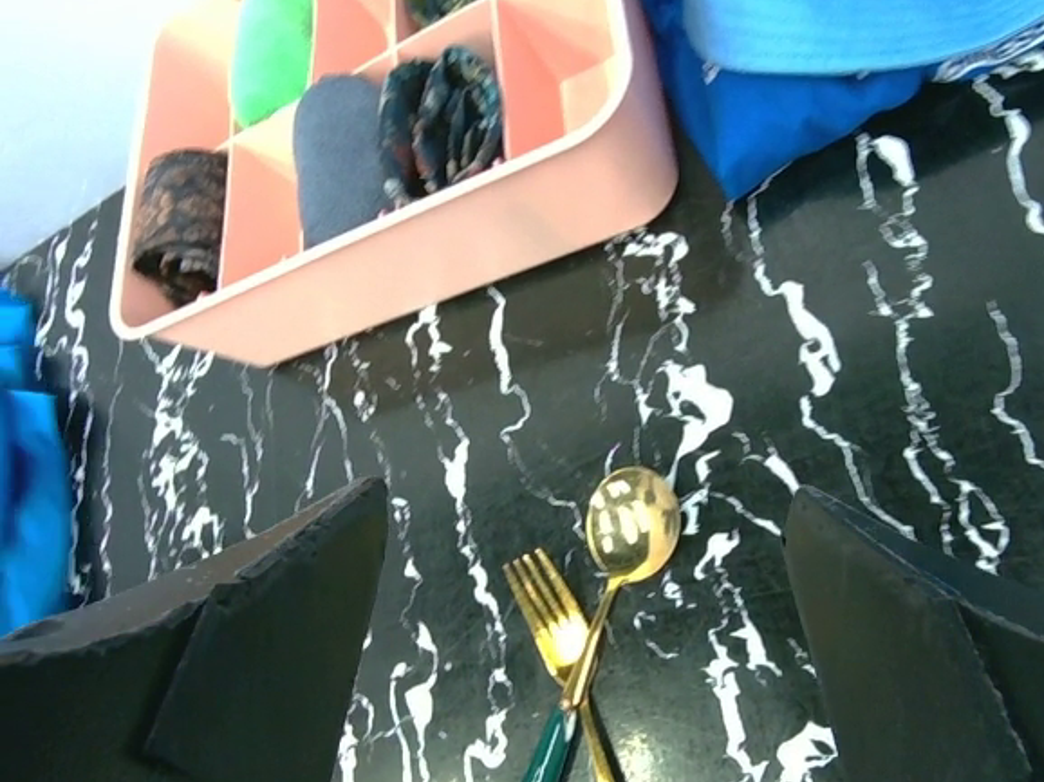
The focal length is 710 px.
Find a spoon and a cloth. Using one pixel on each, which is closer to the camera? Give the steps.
Spoon: at (633, 519), depth ≈ 27.3 cm
Cloth: at (177, 230), depth ≈ 37.1 cm
Compare the depths: 27.3 < 37.1
Closer: spoon
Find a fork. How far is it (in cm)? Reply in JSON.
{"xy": [551, 611], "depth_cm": 30.5}
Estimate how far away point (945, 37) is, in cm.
25.9
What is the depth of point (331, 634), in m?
0.12
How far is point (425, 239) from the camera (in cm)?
31.4
